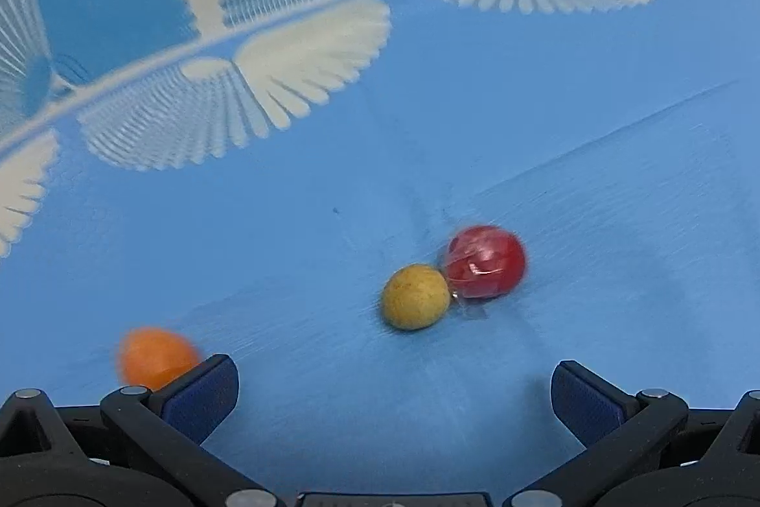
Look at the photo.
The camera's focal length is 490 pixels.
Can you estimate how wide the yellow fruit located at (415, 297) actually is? roughly 0.027 m
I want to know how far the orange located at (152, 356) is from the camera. I'd estimate 0.166 m.
